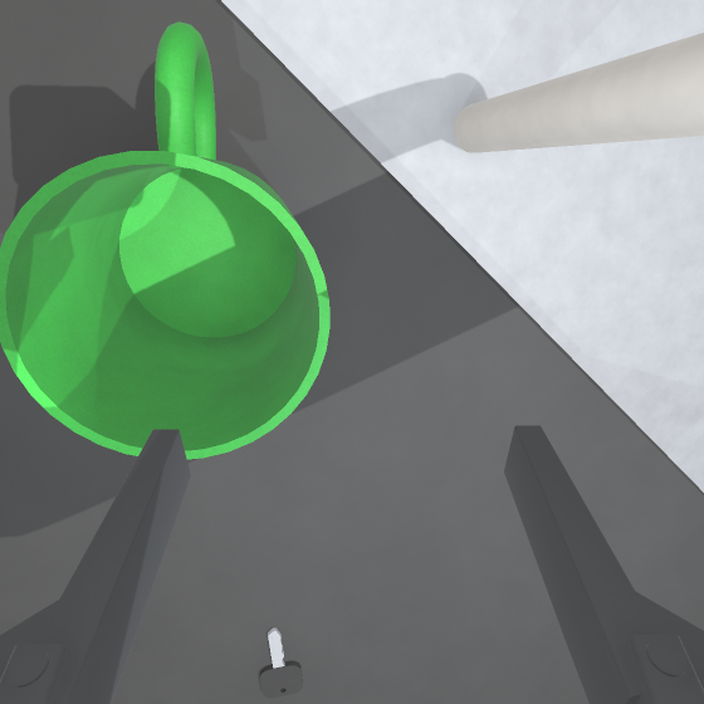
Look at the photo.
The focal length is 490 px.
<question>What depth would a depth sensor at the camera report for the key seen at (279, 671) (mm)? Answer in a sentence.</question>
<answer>The key seen at (279, 671) sits 328 millimetres from the camera.</answer>
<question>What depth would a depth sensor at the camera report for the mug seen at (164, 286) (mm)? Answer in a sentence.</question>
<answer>The mug seen at (164, 286) sits 229 millimetres from the camera.</answer>
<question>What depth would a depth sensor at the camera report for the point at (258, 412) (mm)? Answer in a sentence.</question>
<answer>The point at (258, 412) sits 155 millimetres from the camera.</answer>
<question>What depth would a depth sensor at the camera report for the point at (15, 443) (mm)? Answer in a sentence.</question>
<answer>The point at (15, 443) sits 247 millimetres from the camera.</answer>
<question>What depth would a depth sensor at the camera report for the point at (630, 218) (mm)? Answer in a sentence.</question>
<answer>The point at (630, 218) sits 1101 millimetres from the camera.</answer>
